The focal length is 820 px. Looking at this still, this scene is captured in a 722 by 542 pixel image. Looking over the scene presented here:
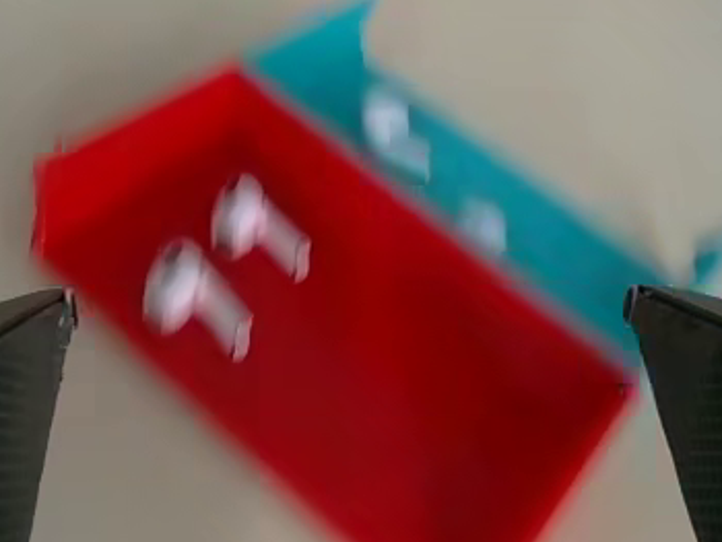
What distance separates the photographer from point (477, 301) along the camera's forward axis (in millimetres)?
230

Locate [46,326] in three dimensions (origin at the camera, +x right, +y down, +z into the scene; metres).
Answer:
(-0.035, 0.006, 0.089)

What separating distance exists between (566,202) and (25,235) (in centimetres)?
18.0

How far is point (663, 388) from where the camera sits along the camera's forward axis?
0.325ft

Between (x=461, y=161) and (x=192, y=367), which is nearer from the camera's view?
(x=192, y=367)

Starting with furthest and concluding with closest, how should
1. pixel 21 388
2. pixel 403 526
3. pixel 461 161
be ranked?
pixel 461 161, pixel 403 526, pixel 21 388

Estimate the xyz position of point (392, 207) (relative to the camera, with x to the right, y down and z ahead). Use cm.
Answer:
(0.9, -1.9, 23.4)

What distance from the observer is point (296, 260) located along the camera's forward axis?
24.6 cm

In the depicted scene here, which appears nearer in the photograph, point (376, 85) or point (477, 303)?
point (477, 303)

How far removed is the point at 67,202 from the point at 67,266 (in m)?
0.018

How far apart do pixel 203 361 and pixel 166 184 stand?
63mm

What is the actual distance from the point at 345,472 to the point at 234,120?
0.114 meters

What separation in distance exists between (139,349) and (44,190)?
0.163ft

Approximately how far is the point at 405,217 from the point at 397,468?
0.070m

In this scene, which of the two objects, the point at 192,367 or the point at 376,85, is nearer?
the point at 192,367

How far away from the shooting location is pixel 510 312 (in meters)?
0.223

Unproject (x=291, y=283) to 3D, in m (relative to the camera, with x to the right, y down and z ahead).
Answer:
(-0.021, 0.003, 0.243)

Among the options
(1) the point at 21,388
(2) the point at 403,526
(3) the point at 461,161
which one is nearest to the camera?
(1) the point at 21,388

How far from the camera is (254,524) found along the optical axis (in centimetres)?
20.0

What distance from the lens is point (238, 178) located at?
0.836ft

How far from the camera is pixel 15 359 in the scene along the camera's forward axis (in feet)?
0.263

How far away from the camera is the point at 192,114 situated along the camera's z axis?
24.3 cm

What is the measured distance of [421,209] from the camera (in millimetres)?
231
